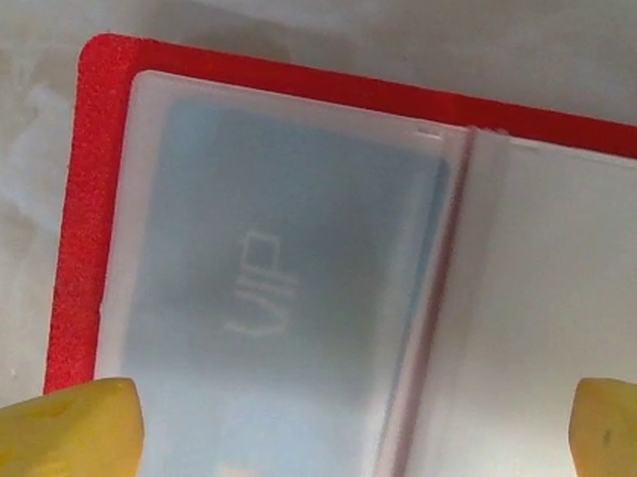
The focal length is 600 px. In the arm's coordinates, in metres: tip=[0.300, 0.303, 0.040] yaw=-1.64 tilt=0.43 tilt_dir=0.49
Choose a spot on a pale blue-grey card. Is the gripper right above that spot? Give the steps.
Pale blue-grey card: at (279, 316)
Spot straight below the gripper: (380, 364)
Error right in the picture ≈ -0.020 m
Error up in the picture ≈ 0.009 m
Picture right, in the arm's axes = (cos(yaw), sin(yaw)) = (cos(-1.64), sin(-1.64)) = (-0.069, -0.998)
Picture up, in the arm's axes = (-sin(yaw), cos(yaw)) = (0.998, -0.069)
Move = error right × picture right + error up × picture up = -0.020 × (-0.069, -0.998) + 0.009 × (0.998, -0.069) = (0.010, 0.019) m
Target = tip + move = (0.300, 0.303) + (0.010, 0.019) = (0.310, 0.322) m
Length of the move = √(0.010² + 0.019²) = 0.021 m
Lined up (within 0.02 m)? 0.021 ≥ 0.02, so no
